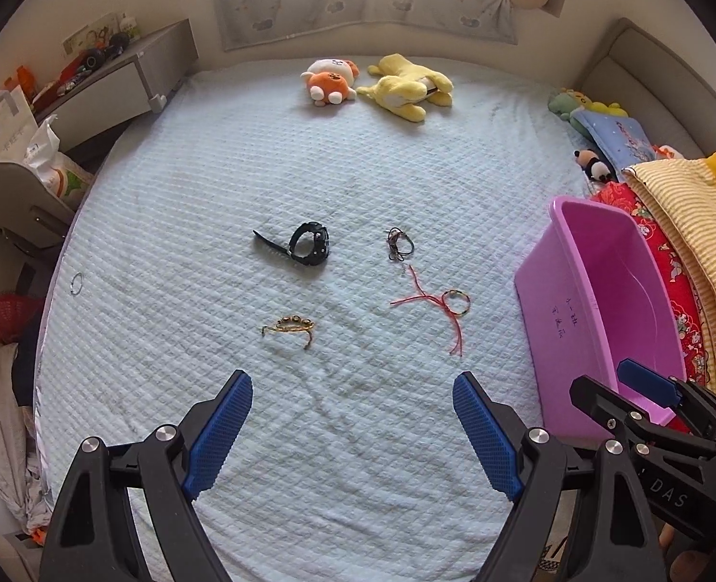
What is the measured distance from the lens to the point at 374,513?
31.6cm

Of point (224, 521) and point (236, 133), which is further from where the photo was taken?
point (236, 133)

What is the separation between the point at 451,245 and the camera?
19.68 inches

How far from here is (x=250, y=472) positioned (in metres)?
0.33

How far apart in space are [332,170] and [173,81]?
694mm

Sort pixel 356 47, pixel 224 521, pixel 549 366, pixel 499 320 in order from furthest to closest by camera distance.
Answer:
pixel 356 47
pixel 499 320
pixel 549 366
pixel 224 521

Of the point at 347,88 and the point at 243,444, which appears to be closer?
the point at 243,444

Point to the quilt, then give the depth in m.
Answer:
(353,177), 0.549 m

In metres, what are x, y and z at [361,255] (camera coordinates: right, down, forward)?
(0.006, -0.058, 0.479)

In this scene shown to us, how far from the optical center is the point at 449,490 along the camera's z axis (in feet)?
1.10

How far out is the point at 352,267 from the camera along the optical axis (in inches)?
18.44

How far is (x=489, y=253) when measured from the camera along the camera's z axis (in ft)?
1.62

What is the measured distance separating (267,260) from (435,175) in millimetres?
381

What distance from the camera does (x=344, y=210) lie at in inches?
20.34

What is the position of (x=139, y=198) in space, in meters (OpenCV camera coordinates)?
(-0.499, -0.215, 0.511)

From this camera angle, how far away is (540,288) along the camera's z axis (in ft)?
1.28

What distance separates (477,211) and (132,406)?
72.1 cm

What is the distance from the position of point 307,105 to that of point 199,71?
62.0 cm
